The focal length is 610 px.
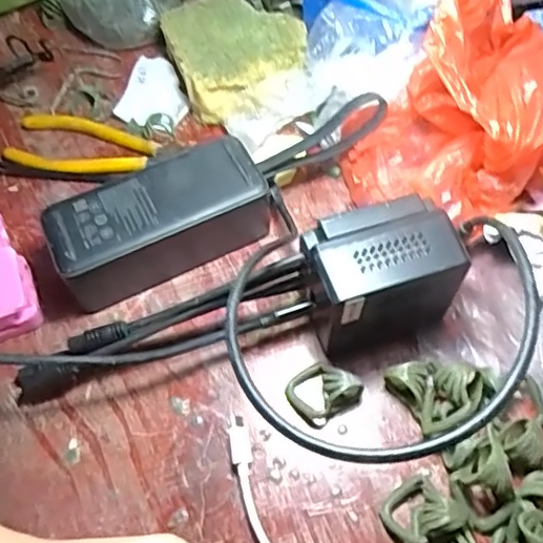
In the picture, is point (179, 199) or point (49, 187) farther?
point (49, 187)

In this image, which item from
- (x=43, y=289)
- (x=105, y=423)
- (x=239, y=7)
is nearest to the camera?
(x=105, y=423)

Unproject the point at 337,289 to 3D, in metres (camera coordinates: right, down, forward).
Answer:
(0.033, 0.008, 0.301)

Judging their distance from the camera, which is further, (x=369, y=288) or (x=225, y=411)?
(x=225, y=411)

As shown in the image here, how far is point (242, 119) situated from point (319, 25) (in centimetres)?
8.8

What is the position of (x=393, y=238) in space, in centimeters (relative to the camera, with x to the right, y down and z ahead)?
(6.3, -1.8, 31.4)

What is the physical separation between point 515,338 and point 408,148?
0.134 metres

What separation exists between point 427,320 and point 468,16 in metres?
0.181

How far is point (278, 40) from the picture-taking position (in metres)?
0.443

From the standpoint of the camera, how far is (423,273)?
30.7 cm

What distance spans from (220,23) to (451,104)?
0.196 metres

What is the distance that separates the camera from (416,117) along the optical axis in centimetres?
39.9

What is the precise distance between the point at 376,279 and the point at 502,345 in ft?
0.362

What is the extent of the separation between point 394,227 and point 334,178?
121 mm

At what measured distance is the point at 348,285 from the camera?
0.993 ft

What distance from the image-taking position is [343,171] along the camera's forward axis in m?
0.417

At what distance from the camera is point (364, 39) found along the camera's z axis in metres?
0.407

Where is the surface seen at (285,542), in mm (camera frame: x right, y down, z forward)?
(7, 133, 320)

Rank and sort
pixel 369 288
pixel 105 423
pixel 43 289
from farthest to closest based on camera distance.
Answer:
pixel 43 289 → pixel 105 423 → pixel 369 288

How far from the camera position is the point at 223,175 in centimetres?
37.1

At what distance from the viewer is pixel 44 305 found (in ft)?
1.286

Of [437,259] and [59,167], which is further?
[59,167]

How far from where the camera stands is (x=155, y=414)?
35.3 centimetres
